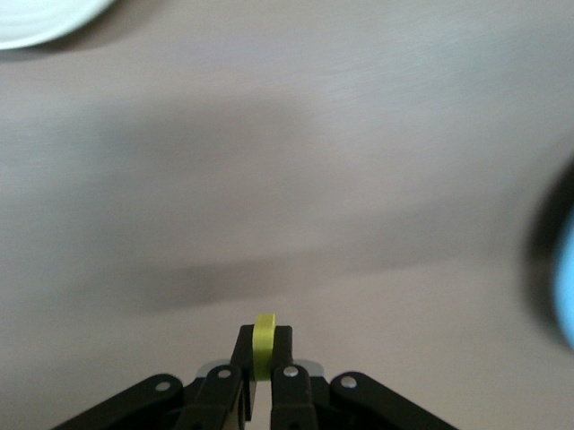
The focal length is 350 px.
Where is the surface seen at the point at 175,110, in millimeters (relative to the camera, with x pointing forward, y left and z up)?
(203, 67, 62)

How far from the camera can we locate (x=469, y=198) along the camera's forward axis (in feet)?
0.740

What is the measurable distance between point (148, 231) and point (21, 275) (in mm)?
92

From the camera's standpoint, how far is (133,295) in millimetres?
237

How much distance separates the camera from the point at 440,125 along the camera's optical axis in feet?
0.694

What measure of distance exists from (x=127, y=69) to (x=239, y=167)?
8.3 cm

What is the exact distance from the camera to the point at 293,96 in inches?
8.00

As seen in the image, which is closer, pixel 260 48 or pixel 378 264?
pixel 260 48

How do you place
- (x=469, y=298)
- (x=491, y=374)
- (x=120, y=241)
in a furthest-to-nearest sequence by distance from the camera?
(x=491, y=374) → (x=469, y=298) → (x=120, y=241)

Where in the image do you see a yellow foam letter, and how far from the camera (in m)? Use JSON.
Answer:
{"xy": [263, 346], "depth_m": 0.137}

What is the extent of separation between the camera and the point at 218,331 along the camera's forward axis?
24.8 cm

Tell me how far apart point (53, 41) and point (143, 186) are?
0.091 m

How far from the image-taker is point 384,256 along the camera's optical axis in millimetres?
236

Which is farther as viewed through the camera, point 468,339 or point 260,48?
point 468,339

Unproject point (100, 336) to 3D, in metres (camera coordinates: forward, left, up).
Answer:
(0.246, 0.134, -0.086)

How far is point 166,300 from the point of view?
0.239 metres

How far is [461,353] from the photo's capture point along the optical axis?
10.32 inches

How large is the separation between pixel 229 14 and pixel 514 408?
1.171 feet
